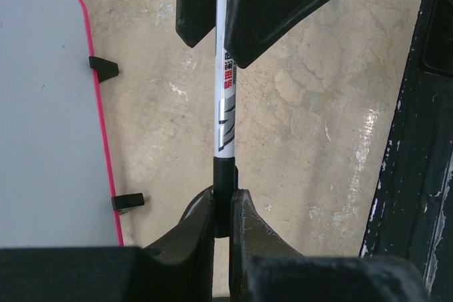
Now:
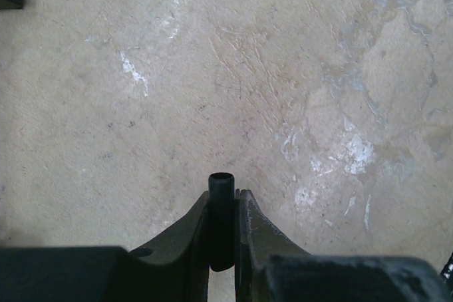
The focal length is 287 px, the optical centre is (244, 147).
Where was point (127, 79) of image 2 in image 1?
[175, 94]
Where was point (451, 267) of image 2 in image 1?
[388, 149]
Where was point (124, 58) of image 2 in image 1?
[171, 85]
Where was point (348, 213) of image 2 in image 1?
[315, 134]
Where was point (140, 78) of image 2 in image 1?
[182, 92]
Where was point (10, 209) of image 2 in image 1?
[128, 177]
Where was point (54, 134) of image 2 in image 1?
[143, 132]
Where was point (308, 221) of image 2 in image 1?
[293, 143]
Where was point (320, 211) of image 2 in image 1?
[299, 136]
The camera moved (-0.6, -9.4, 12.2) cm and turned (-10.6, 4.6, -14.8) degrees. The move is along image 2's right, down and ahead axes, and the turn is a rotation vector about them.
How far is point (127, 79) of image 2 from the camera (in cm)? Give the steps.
Match in image 1: (175, 94)
Lens distortion: small
Corrected for the turn = (175, 94) rotated by (10.6, -4.6, 14.8) degrees = (170, 14)
Disparity in y = 14 - 79 = -65 px
Pixels from centre = 14 - 147 = -133 px
Depth = (focal length * move down - pixels from centre * move ahead) / disparity = (287 * (-9.4) - (-133) * 12.2) / (-65) = (-2697.8 - (-1622.6)) / (-65) = -1075.2 / (-65) = 16.5 cm
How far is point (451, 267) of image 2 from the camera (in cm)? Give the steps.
Match in image 1: (388, 149)
Lens distortion: small
Corrected for the turn = (388, 149) rotated by (10.6, -4.6, 14.8) degrees = (363, 130)
Disparity in y = 130 - 267 = -137 px
Pixels from centre = 130 - 147 = -17 px
Depth = (focal length * move down - pixels from centre * move ahead) / disparity = (287 * (-9.4) - (-17) * 12.2) / (-137) = (-2697.8 - (-207.4)) / (-137) = -2490.4 / (-137) = 18.2 cm
